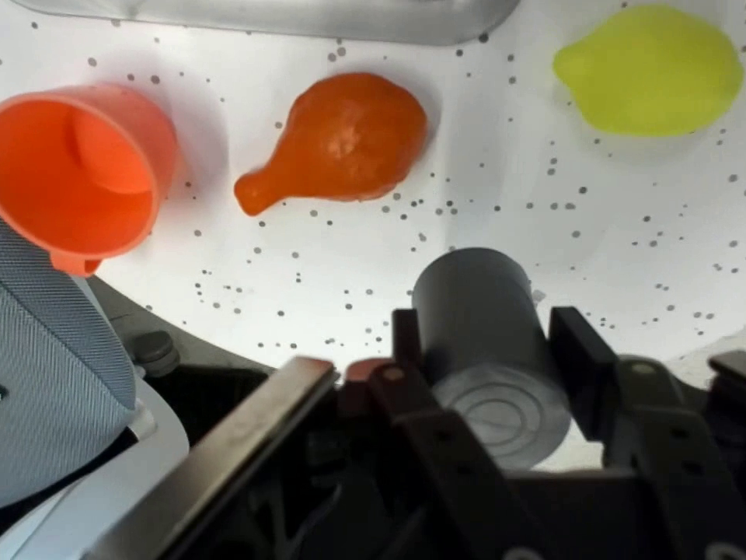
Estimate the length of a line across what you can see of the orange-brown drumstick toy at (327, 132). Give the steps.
Real size ≈ 4.0 cm
Opposite edges: (320, 80), (337, 199)
Apparent size = √((337 − 320)² + (199 − 80)²) = 120 px
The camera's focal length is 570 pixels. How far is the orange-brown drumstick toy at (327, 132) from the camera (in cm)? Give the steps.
Distance from the camera = focal length × real size / apparent size = 570 × 4.0 / 120 = 19.0 cm
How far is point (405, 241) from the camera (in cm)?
24.2
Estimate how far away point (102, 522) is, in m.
0.377
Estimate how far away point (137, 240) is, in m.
0.195
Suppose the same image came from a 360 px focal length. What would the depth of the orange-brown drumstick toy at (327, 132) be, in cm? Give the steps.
Distance from the camera = focal length × real size / apparent size = 360 × 4.0 / 120 = 12.0 cm
